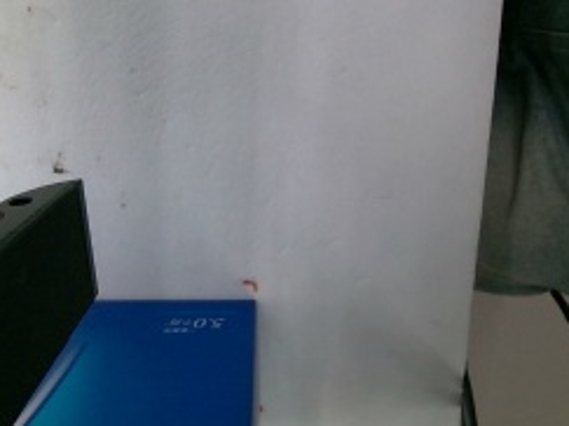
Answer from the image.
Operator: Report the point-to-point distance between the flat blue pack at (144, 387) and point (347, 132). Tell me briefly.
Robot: The 3D distance between the flat blue pack at (144, 387) and point (347, 132) comes to 178 millimetres.
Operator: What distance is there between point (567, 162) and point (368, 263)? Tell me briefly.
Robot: Measured in 3D, the distance from point (567, 162) to point (368, 263) is 184 millimetres.
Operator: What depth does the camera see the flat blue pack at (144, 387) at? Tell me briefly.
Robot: The distance between the lens and the flat blue pack at (144, 387) is 252 millimetres.
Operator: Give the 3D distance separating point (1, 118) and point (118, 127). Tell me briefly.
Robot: A string stretched from point (1, 118) to point (118, 127) would measure 67 millimetres.
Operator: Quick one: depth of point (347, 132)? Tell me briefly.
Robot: The range from the camera to point (347, 132) is 302 millimetres.
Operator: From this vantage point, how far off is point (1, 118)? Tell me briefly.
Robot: Seen from the camera, point (1, 118) lies at a depth of 291 millimetres.
